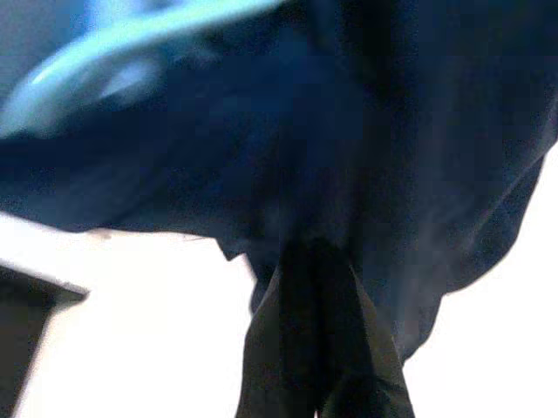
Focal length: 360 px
What is the distance between the camera and the spot at 290,336? Round it. -> approximately 6 cm
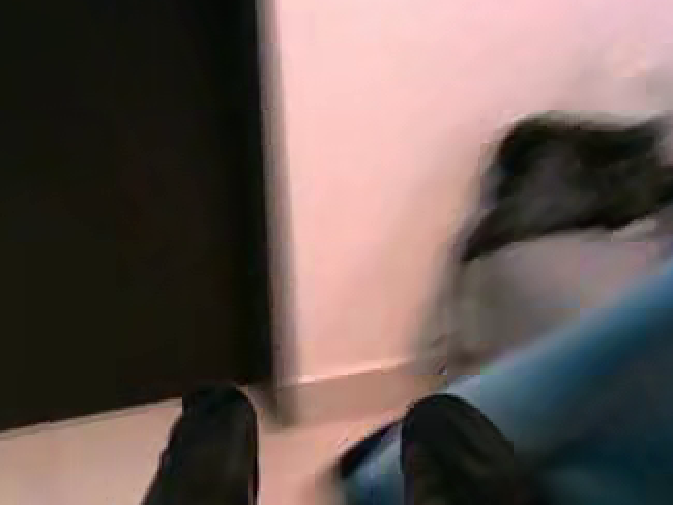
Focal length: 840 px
What is the distance between the camera and the spot at 282,9? Round it. -> approximately 101 cm
